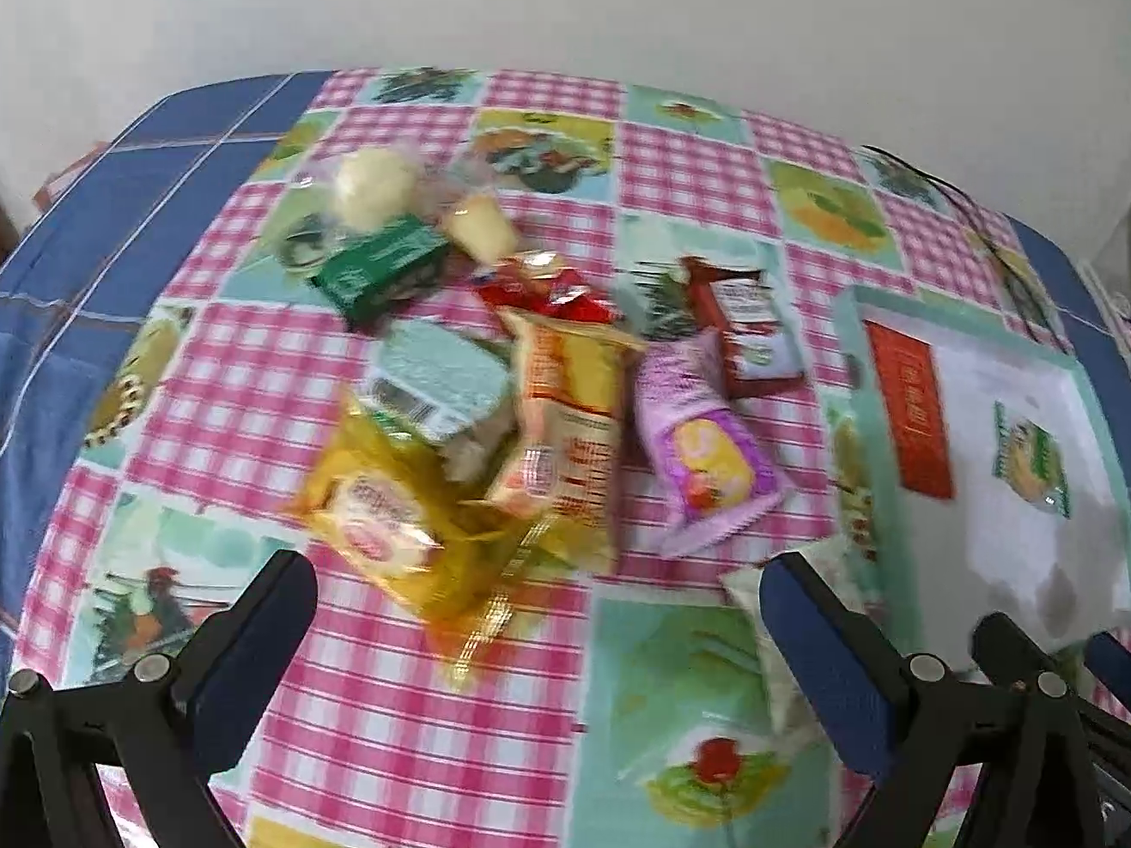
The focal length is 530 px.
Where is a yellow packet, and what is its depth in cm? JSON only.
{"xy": [554, 483], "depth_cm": 19.4}
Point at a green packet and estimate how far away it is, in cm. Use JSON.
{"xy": [397, 263], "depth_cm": 27.0}
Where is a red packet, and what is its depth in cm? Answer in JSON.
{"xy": [907, 378], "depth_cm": 26.6}
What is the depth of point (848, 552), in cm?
22.3
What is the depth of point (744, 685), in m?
0.188
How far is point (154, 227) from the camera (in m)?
0.328
